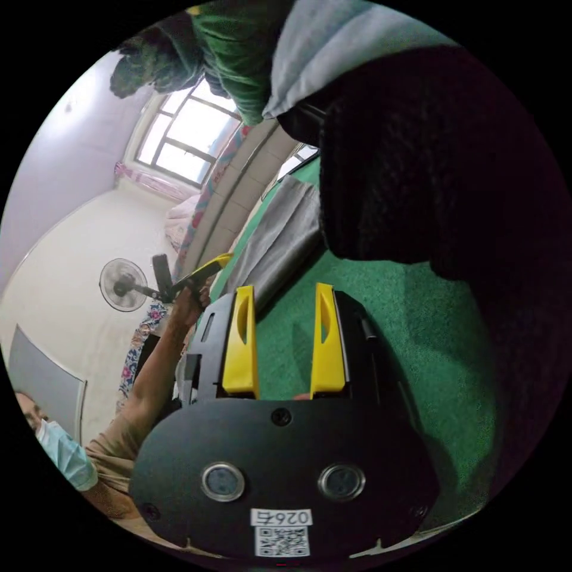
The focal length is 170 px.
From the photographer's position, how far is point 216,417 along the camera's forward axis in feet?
0.142

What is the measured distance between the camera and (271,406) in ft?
0.156

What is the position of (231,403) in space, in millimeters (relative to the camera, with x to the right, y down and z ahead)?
(-19, 38, 48)

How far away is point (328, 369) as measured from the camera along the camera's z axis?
0.215 ft

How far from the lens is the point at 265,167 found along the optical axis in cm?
86.6

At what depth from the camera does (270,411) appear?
46mm

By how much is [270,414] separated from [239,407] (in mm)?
10

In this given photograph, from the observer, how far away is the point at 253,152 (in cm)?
78.8

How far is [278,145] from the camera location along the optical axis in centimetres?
77.5

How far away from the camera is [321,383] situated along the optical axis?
0.061 meters

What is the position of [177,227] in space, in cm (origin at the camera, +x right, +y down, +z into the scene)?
(-151.3, -86.9, 189.5)

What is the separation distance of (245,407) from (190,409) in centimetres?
2.0

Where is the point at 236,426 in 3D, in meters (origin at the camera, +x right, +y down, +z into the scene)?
(-0.017, 0.043, 0.042)

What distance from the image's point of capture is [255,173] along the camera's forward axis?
0.886 metres
